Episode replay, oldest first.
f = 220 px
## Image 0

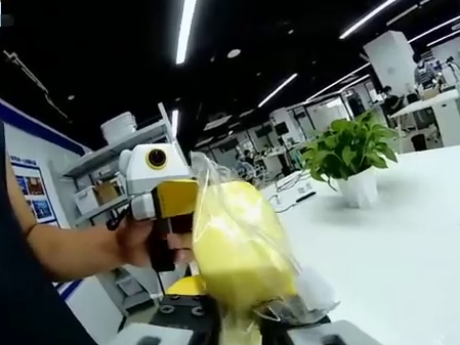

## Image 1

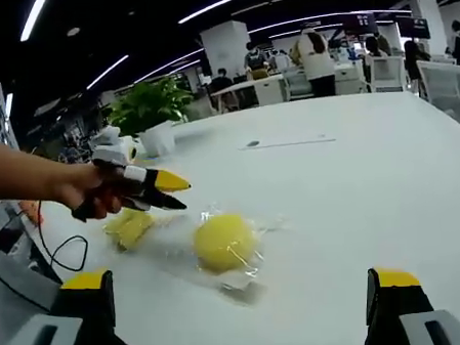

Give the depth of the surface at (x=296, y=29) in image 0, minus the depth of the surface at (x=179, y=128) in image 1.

1716mm

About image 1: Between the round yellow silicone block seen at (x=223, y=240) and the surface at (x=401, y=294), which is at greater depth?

the round yellow silicone block seen at (x=223, y=240)

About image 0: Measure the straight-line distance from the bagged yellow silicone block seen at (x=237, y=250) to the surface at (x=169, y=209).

approx. 95mm

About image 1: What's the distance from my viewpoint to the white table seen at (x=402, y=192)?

approx. 270mm

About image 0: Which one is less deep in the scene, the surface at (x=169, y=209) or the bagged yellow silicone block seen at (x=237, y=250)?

the bagged yellow silicone block seen at (x=237, y=250)

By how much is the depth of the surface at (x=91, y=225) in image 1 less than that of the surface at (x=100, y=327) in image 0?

927mm

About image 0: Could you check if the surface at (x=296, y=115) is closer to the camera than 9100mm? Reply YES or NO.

YES

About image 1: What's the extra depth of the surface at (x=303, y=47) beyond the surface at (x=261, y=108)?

approx. 1123mm

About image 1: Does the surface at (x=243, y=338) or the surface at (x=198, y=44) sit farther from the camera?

the surface at (x=198, y=44)

